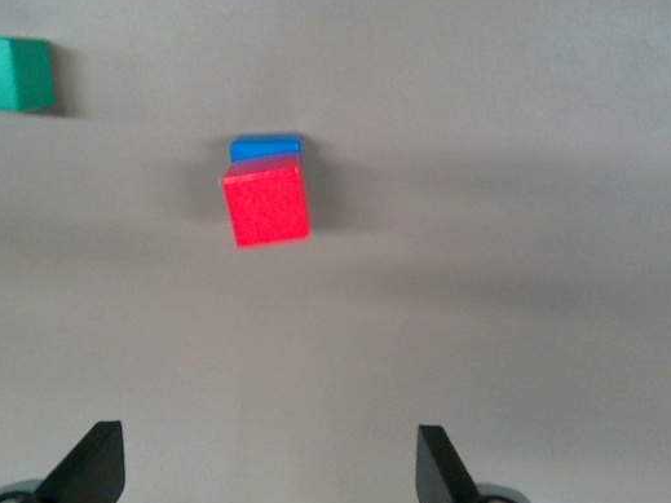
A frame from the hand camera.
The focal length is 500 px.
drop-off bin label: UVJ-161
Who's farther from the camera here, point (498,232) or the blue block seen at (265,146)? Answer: Point (498,232)
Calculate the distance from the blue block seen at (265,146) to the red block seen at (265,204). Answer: 59 mm
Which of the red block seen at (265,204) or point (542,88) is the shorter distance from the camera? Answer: The red block seen at (265,204)
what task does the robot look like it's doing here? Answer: It looks like a block picking or stacking task, with the open gripper above some coloured blocks.
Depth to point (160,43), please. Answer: 374 mm
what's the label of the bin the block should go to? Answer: UVJ-161
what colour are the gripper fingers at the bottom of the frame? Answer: The gripper fingers are black.
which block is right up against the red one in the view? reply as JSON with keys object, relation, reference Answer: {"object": "blue block", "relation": "next to", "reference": "red block"}
